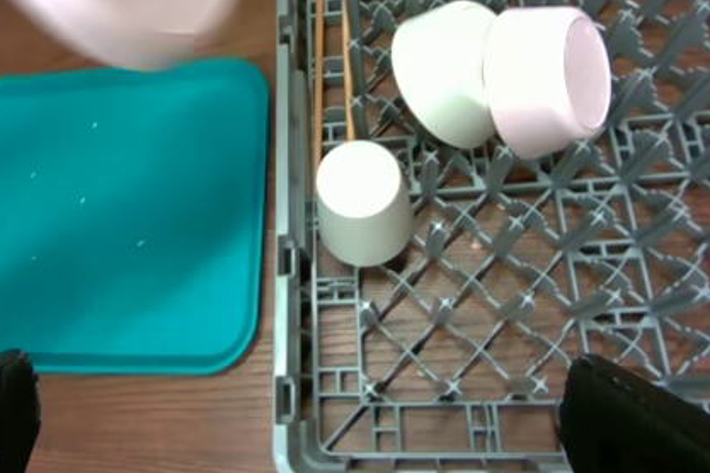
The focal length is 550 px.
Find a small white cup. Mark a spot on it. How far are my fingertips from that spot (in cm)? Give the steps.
Where the fingertips would meet: at (297, 382), depth ≈ 9.5 cm
Small white cup: at (365, 208), depth ≈ 36.0 cm
Forward = object depth − fingertip depth = 36.0 − 9.5 = 26.5 cm
Right of the fingertips ≈ 4.4 cm
Down from the fingertips ≈ -1.6 cm
Distance = √(forward² + right² + down²) = √(26.5² + 4.4² + (-1.6)²) = 26.9 cm
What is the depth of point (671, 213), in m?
0.390
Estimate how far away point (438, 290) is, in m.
0.451
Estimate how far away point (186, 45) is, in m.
0.267
